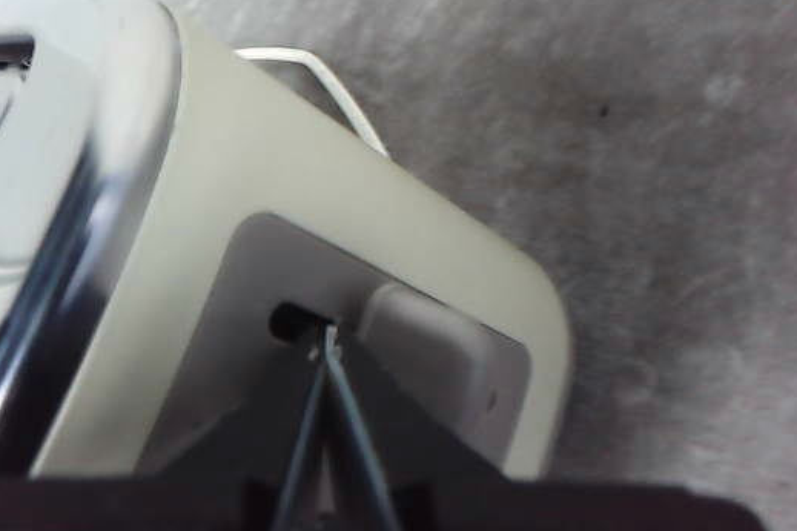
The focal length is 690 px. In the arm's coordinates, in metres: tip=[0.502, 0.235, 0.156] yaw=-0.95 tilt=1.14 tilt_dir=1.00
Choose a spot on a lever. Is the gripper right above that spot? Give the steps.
Lever: at (283, 323)
Where the gripper would land: (607, 519)
Offset right in the picture ~ -0.008 m
Offset up in the picture ~ 0.012 m
Picture right, in the arm's axes = (cos(yaw), sin(yaw)) = (cos(-0.95), sin(-0.95)) = (0.582, -0.813)
Picture up, in the arm's axes = (-sin(yaw), cos(yaw)) = (0.813, 0.582)
Move = offset right * picture right + offset up * picture up = -0.008 * (0.582, -0.813) + 0.012 * (0.813, 0.582) = (0.005, 0.013) m
Target = tip + move = (0.502, 0.235) + (0.005, 0.013) = (0.507, 0.248) m
Distance to move = sqrt(0.005**2 + 0.013**2) = 0.014 m
Lined up (within 0.02 m)? 0.014 < 0.02, so yes
